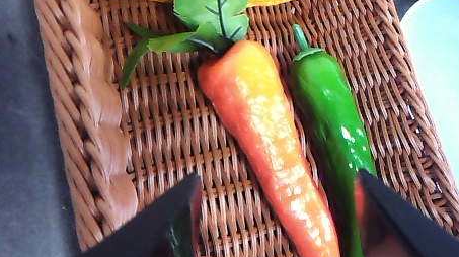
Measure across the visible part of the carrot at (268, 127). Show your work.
Physical span ≈ 12.1 cm
Edge pixels: (225, 54), (338, 244)
Apparent span = sqrt((338 - 225)^2 + (244 - 54)^2) = 221 px
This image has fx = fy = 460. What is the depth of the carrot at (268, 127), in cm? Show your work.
Depth = focal length * physical span / apparent span = 460 * 12.1 / 221 = 25.2 cm
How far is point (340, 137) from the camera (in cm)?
26.3
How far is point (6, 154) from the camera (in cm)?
20.8
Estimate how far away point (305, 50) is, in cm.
27.0
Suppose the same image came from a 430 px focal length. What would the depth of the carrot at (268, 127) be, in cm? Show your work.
Depth = focal length * physical span / apparent span = 430 * 12.1 / 221 = 23.5 cm
